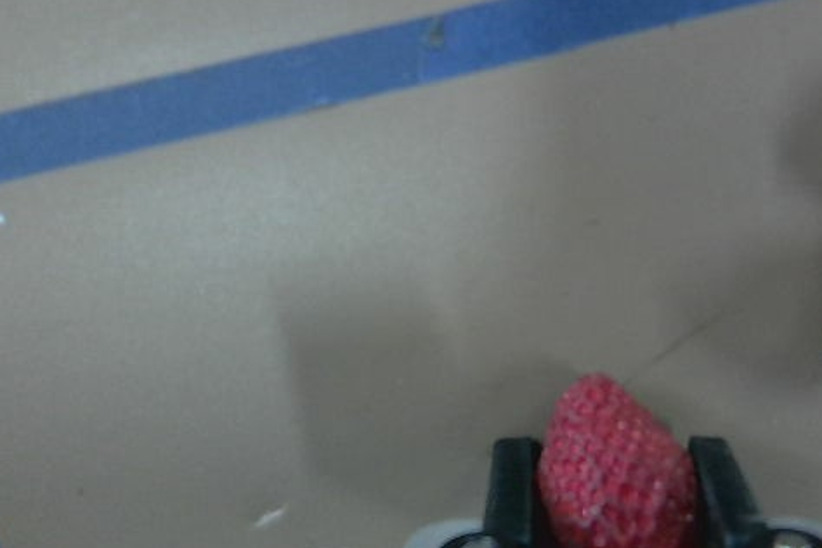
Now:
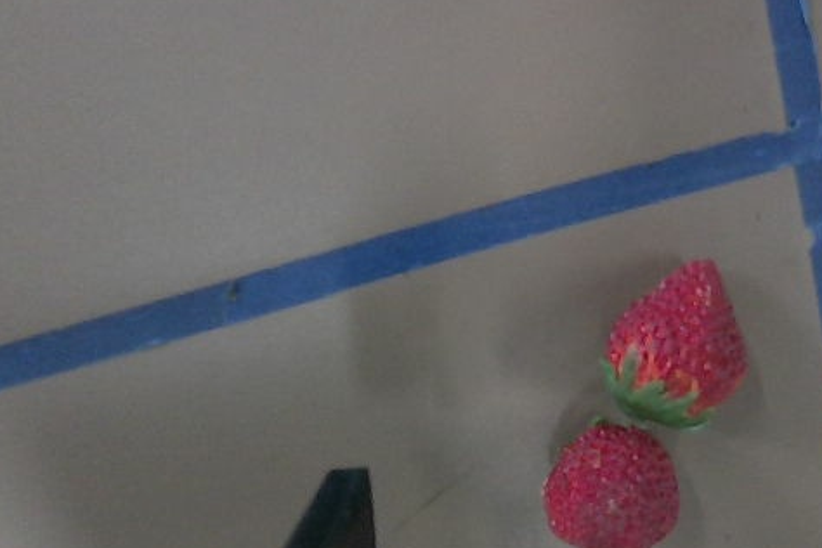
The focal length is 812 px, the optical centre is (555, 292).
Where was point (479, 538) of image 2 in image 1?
[723, 407]
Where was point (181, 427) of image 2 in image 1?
[348, 231]
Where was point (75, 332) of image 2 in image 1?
[208, 78]
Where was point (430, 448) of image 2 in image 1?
[677, 280]
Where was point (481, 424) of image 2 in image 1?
[746, 250]
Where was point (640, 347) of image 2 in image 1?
out of view
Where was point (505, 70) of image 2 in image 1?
out of view
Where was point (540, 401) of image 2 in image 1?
out of view
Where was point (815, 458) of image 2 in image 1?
out of view
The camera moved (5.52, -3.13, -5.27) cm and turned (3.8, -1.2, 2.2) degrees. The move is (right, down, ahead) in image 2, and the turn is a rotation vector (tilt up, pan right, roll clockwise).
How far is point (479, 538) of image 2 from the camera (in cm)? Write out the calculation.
In image 1: (723, 407)
Lens distortion: small
Without the rotation = (723, 407) rotated by (-3.8, 1.2, -2.2) degrees = (748, 456)
Shift in x = 748 − 479 = 269 px
Pixels from centre = 748 − 555 = 193 px
Depth = (focal length × move right − pixels from centre × move ahead) ÷ shift = (812 × 5.52 − 193 × (-5.27)) ÷ 269 = (4482.24 − (-1017.11)) ÷ 269 = 5499.35 ÷ 269 = 20.4 cm
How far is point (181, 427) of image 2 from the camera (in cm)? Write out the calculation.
In image 1: (348, 231)
Lens distortion: small
Without the rotation = (348, 231) rotated by (-3.8, 1.2, -2.2) degrees = (365, 293)
Shift in x = 365 − 181 = 184 px
Pixels from centre = 365 − 555 = -190 px
Depth = (focal length × move right − pixels from centre × move ahead) ÷ shift = (812 × 5.52 − (-190) × (-5.27)) ÷ 184 = (4482.24 − 1001.3) ÷ 184 = 3480.94 ÷ 184 = 18.9 cm
